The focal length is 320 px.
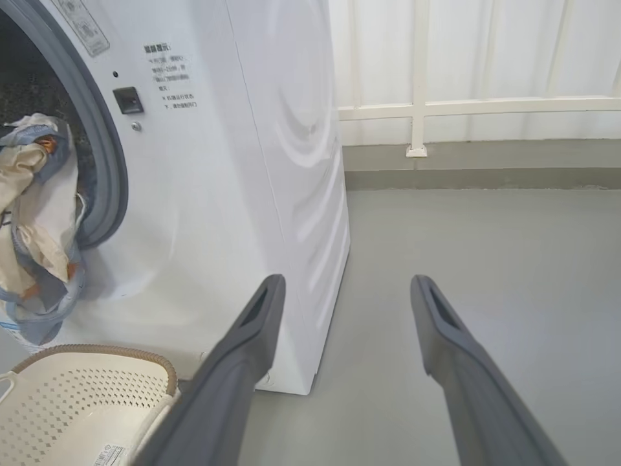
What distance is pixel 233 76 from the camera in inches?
9.75

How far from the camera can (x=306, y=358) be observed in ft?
1.46

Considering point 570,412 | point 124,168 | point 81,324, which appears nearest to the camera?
point 124,168

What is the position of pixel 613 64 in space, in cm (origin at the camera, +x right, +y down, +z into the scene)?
(80.9, -45.3, 75.4)

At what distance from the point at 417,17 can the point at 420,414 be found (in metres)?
0.89

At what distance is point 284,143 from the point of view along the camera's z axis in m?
0.34

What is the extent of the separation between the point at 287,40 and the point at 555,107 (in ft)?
2.83

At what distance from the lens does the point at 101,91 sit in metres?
0.27

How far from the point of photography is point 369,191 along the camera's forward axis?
99.0 centimetres

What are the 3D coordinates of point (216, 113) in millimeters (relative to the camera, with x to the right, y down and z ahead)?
(-69, -88, 238)

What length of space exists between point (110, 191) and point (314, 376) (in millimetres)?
359

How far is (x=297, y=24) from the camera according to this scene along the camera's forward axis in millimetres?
362

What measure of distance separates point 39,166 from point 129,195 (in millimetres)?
102

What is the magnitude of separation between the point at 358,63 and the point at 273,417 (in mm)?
900

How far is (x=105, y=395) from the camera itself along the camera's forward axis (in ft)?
1.71

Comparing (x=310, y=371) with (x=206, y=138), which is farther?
(x=310, y=371)

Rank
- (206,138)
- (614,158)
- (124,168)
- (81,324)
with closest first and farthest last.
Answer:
(206,138)
(124,168)
(81,324)
(614,158)

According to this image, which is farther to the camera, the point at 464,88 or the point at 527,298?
the point at 464,88

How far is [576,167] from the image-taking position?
2.647 feet

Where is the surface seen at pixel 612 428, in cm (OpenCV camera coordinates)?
(38.8, 25.3, 36.3)

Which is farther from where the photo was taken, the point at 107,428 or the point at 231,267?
the point at 107,428

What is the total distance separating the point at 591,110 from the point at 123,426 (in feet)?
4.19

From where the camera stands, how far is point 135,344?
485mm
